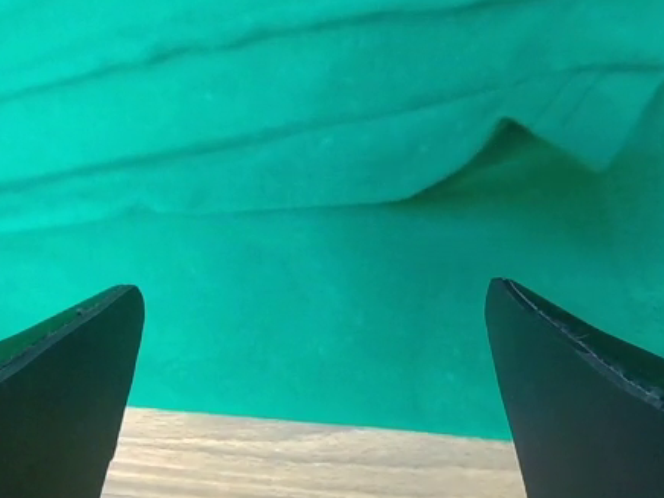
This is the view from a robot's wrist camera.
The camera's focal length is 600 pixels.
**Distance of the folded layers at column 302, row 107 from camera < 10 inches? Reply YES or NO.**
YES

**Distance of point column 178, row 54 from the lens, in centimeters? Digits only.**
22.2

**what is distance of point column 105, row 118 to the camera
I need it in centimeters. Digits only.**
24.5

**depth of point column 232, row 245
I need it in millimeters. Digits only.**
238

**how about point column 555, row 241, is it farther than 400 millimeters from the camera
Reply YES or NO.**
NO

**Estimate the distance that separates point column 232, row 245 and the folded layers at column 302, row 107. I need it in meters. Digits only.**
0.064

